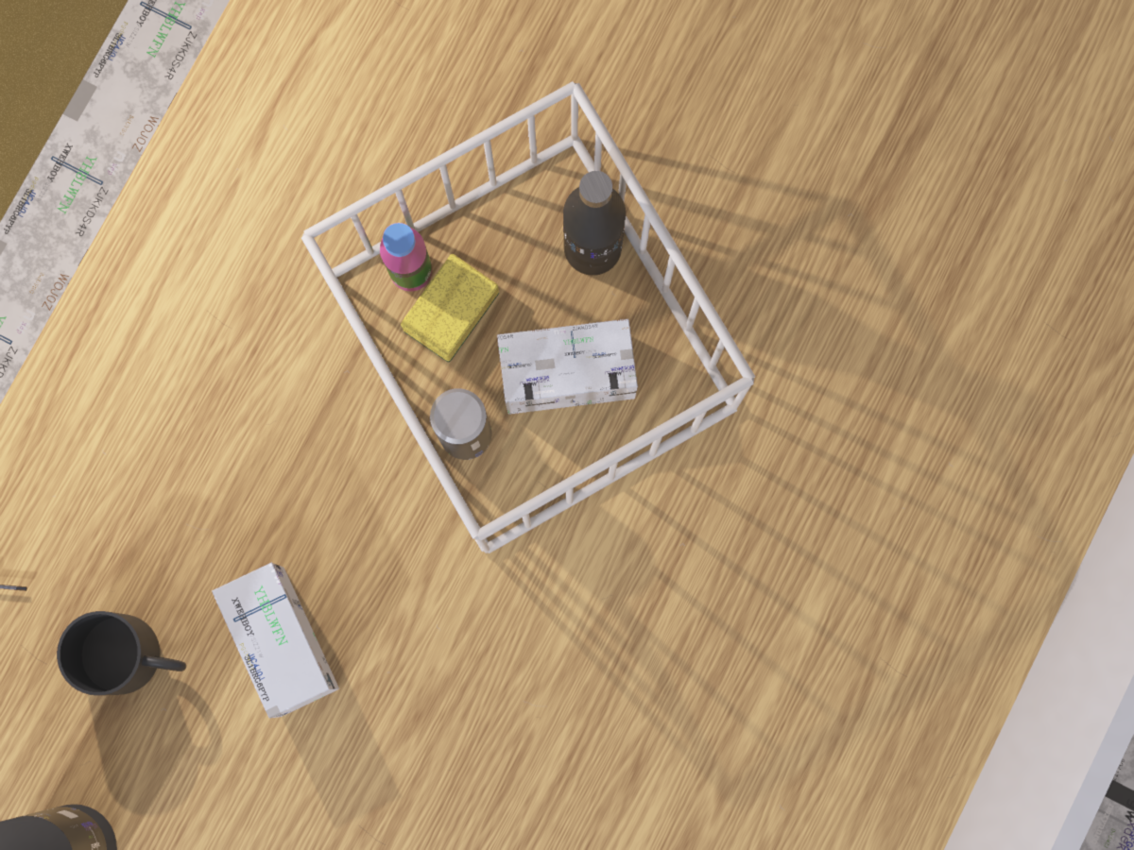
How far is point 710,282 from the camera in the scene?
73.33 inches

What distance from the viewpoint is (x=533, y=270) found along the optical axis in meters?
1.865

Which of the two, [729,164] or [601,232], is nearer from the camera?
[601,232]

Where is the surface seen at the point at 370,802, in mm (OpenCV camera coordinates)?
(-194, 373, 1791)

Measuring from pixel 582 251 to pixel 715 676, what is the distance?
17.42 inches

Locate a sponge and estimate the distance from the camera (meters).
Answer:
(450,308), 1.823 meters

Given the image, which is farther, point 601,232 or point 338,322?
point 338,322

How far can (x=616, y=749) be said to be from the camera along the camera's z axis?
1.797 meters

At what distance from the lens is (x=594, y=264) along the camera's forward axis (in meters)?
1.816

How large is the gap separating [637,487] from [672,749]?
0.863ft

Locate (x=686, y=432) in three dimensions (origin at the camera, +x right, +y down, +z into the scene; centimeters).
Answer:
(12.1, 0.7, 182.9)

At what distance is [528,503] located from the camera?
1651 millimetres

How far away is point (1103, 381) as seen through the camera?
72.74 inches

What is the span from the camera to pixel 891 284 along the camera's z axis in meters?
1.862

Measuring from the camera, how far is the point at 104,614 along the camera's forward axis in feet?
5.690

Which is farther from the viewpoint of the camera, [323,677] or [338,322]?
[338,322]

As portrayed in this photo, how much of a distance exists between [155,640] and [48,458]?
0.717 feet

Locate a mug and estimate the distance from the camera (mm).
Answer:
[111, 654], 1807 mm

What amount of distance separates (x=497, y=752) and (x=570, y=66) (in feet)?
2.330
